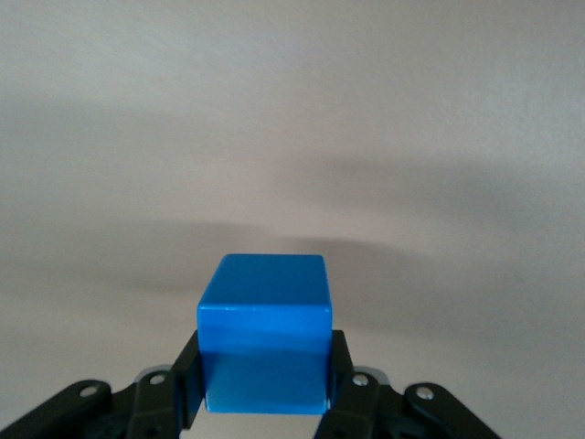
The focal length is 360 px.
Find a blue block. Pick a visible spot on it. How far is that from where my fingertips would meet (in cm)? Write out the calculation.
Where the fingertips would meet: at (271, 349), depth ≈ 16.4 cm
Blue block: at (265, 315), depth ≈ 12.7 cm
Forward = object depth - fingertip depth = 12.7 - 16.4 = -3.7 cm
Right of the fingertips ≈ 0.0 cm
Down from the fingertips ≈ -2.6 cm
Distance = sqrt(forward^2 + right^2 + down^2) = sqrt((-3.7)^2 + 0.0^2 + (-2.6)^2) = 4.5 cm
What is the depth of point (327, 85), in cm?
20.7
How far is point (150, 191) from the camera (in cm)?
23.1
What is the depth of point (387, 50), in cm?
20.0
